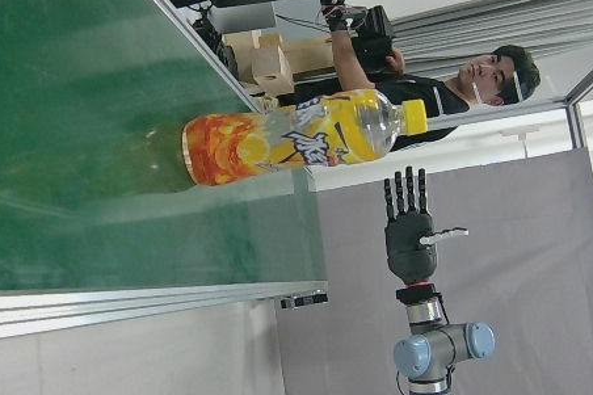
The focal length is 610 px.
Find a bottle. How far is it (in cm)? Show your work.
Position in the image: (349, 126)
Edges: (184, 154), (425, 114)
Span in pixels = √((425 − 184)² + (154 − 114)²) = 244 px
Physical span ≈ 21.8 cm
Distance from the camera = focal length × physical span / span in pixels = 610 × 21.8 / 244 = 54.5 cm
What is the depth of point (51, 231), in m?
0.31
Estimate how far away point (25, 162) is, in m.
0.29
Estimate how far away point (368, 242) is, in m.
1.72
